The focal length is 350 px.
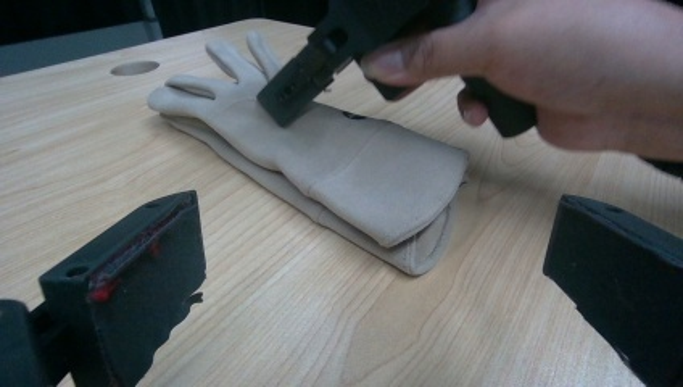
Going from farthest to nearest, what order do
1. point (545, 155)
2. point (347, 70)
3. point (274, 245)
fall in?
point (347, 70)
point (545, 155)
point (274, 245)

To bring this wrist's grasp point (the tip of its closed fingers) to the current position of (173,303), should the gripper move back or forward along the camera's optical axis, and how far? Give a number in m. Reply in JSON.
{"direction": "back", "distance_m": 0.037}

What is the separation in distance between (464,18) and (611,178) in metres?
0.15

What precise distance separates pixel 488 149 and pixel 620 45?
0.12 meters

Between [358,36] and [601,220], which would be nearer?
[601,220]

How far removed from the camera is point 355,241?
0.18 m

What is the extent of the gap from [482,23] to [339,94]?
19.4cm

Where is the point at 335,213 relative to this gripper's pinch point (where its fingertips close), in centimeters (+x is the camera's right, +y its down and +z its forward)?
(-1.3, 0.3, 6.9)

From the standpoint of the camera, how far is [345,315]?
14.6 centimetres

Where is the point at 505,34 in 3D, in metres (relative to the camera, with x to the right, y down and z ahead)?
(0.064, -0.063, 0.137)

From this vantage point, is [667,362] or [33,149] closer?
[667,362]

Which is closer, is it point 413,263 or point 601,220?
point 601,220

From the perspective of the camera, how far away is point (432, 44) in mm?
153

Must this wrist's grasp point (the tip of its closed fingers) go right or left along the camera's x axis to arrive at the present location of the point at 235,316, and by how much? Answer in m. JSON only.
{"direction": "left", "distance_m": 0.054}

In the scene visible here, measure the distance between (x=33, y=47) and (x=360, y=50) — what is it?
159.6 cm

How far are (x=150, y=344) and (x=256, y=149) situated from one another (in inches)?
6.28

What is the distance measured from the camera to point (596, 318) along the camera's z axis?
76 millimetres

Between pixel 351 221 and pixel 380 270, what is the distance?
2.7 cm

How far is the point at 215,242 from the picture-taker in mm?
179

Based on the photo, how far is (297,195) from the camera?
7.98 inches

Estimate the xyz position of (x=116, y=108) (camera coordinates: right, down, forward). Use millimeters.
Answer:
(-198, -75, 305)

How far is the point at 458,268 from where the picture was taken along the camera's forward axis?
0.541 feet

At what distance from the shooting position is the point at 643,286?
0.07 m

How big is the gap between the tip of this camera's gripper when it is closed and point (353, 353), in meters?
0.06

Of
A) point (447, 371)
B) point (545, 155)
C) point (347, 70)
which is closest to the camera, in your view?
point (447, 371)

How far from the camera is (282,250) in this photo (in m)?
0.17

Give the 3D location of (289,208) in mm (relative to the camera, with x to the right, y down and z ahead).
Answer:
(-30, 8, 200)
